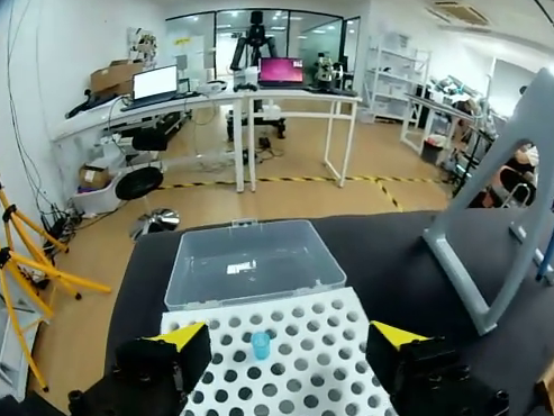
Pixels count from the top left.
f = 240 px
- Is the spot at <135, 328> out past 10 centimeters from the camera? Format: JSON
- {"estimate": true}
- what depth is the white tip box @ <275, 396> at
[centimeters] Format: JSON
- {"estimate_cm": 9.3}
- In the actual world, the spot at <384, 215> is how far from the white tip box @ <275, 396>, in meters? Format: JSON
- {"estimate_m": 0.297}
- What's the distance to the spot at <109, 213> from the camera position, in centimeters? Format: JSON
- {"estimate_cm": 160.3}
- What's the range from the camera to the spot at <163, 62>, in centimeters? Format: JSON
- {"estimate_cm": 405.6}
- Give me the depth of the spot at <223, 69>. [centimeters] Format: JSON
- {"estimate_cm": 474.0}
